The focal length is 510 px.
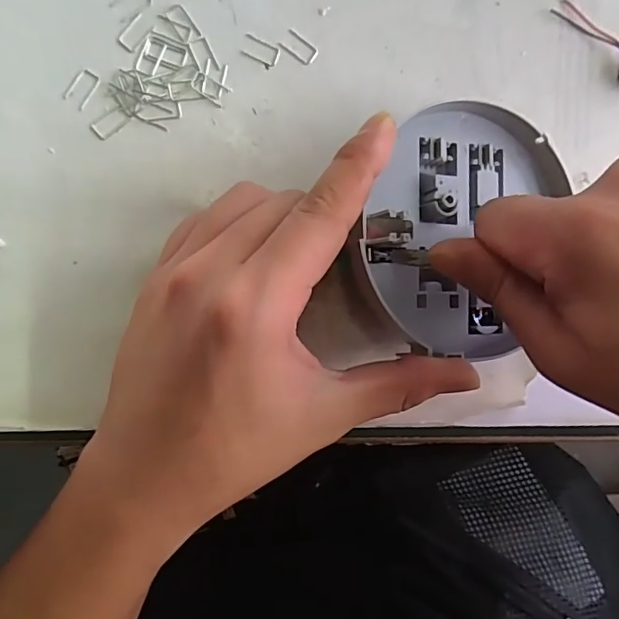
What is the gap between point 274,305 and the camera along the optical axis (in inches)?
6.28

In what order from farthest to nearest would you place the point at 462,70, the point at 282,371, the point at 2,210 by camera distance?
1. the point at 462,70
2. the point at 2,210
3. the point at 282,371

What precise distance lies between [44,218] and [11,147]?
3.1 centimetres

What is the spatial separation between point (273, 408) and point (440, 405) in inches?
4.05

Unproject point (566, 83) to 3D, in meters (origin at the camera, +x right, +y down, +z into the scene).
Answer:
(0.122, -0.107, 0.241)

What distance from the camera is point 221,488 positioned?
6.83 inches

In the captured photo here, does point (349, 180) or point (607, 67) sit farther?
point (607, 67)

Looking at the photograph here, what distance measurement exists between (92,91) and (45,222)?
0.06m

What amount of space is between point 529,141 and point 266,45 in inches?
4.79

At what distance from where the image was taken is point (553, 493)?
1.172 feet

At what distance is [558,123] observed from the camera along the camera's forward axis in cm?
24.1

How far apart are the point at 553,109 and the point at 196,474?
8.91 inches

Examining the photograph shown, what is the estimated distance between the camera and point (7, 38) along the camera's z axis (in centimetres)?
20.8

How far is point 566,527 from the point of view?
35.0 cm

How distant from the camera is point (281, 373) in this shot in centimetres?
16.6

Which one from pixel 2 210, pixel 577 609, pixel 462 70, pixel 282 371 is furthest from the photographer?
pixel 577 609

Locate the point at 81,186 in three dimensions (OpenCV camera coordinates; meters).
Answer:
(-0.096, -0.052, 0.214)

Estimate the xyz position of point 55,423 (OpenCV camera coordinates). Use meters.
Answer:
(-0.107, 0.048, 0.213)

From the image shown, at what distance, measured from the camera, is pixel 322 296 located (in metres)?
0.23

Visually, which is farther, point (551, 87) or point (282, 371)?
point (551, 87)

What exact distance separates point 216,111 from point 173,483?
153 millimetres

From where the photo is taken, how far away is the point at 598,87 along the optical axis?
0.24m

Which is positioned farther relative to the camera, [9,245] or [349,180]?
[9,245]
